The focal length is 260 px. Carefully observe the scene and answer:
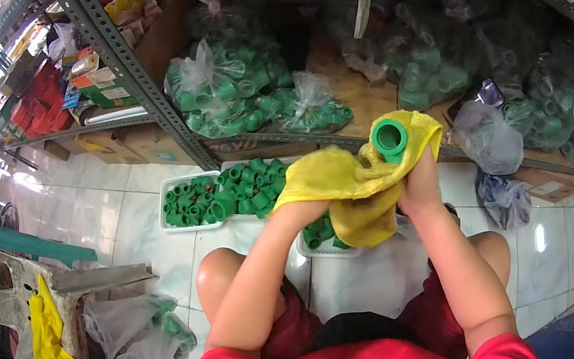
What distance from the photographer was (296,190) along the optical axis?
1.077 ft

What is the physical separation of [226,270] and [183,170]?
2.397 feet

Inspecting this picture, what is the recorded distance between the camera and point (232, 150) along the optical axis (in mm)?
778

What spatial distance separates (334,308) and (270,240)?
21.49 inches

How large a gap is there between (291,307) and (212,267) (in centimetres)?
15.3

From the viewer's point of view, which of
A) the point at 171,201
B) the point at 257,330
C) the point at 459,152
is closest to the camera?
the point at 257,330

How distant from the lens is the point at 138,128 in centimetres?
72.7

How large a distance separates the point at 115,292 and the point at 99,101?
746 mm

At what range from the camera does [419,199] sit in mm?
305

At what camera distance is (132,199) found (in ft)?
3.112

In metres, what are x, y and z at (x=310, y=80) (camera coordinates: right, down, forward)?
(0.054, -0.233, 0.569)

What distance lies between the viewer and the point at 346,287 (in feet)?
2.420

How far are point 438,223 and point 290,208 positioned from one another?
7.68 inches

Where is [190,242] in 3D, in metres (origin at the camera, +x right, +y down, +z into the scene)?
(-0.348, 0.226, 0.862)

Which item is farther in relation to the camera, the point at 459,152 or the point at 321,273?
the point at 321,273

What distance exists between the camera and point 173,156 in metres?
0.910

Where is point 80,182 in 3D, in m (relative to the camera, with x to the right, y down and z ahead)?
(-1.118, 0.007, 1.059)

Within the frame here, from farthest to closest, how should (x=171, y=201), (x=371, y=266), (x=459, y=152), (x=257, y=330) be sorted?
(x=171, y=201), (x=371, y=266), (x=459, y=152), (x=257, y=330)

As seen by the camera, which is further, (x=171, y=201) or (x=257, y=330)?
(x=171, y=201)

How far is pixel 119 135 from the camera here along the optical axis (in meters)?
0.773

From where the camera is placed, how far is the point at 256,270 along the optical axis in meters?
0.315

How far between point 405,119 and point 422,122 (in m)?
0.028
